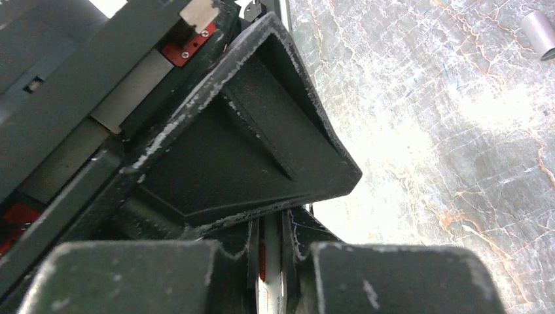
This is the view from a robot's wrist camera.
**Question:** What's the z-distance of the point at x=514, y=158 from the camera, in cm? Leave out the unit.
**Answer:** 20

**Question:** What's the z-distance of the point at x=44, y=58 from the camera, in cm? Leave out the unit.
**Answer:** 7

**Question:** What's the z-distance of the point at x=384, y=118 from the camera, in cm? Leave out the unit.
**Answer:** 27

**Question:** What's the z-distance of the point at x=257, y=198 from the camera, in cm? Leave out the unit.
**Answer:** 9

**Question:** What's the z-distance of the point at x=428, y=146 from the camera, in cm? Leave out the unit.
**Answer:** 24

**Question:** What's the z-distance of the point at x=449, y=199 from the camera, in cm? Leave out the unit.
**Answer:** 22

